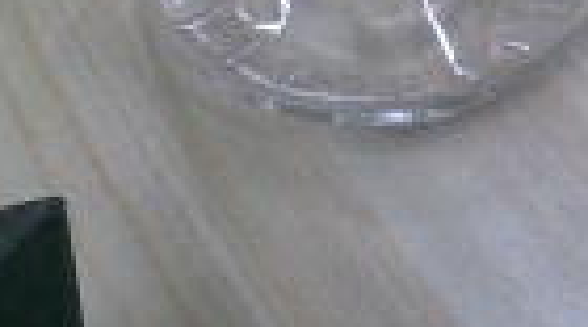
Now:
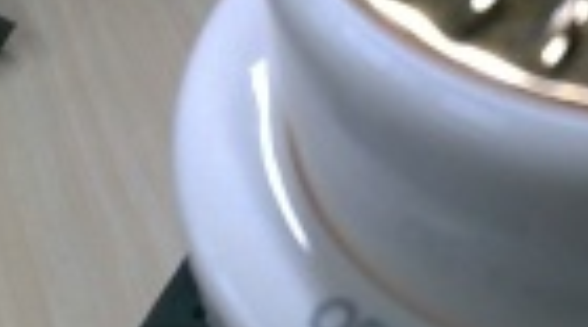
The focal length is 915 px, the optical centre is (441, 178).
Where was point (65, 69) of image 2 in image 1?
out of view
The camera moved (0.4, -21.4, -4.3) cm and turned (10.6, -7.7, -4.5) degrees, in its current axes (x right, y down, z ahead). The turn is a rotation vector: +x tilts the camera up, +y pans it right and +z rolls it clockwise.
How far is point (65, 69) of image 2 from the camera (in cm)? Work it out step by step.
In image 1: out of view, so can't triangulate
Estimated depth ≈ 38.3 cm
